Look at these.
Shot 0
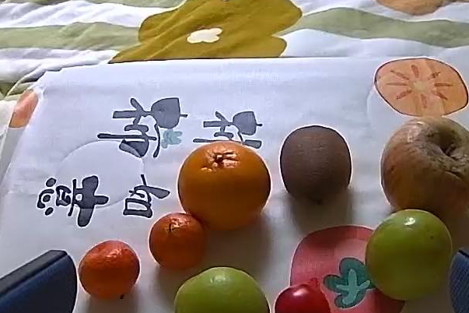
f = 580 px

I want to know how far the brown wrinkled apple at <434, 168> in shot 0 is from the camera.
Approx. 34.0 cm

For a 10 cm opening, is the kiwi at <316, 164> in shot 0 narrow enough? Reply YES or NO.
YES

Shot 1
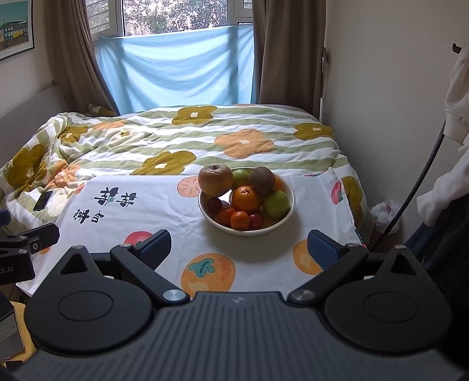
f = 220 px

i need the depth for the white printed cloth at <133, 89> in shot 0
Approx. 49.5 cm

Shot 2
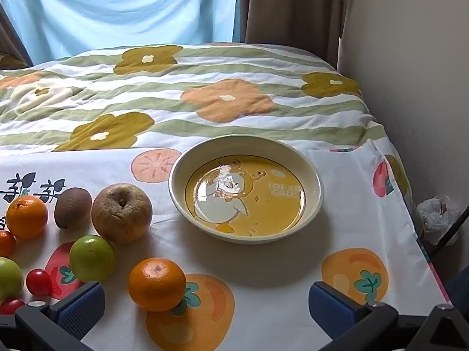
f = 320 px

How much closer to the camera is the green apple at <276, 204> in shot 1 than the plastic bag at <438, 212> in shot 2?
33.0 cm

